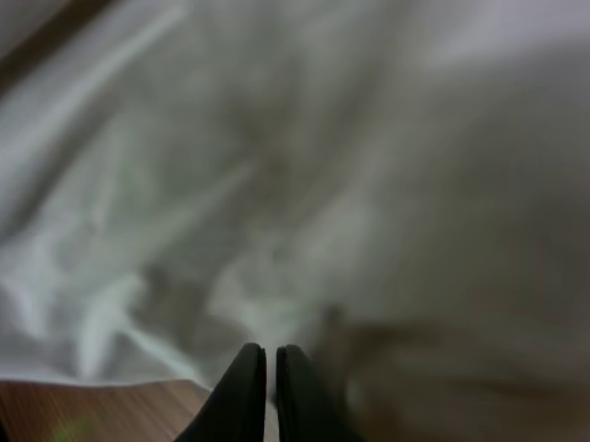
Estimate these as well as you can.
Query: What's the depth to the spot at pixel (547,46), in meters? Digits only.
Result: 0.111
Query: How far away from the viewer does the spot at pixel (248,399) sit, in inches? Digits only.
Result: 2.6
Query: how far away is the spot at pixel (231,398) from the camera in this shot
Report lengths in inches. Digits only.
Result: 2.6
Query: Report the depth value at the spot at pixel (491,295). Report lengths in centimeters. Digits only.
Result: 12.3
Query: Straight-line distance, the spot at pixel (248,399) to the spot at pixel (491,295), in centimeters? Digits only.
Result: 8.7
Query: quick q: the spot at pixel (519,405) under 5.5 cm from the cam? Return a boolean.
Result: false
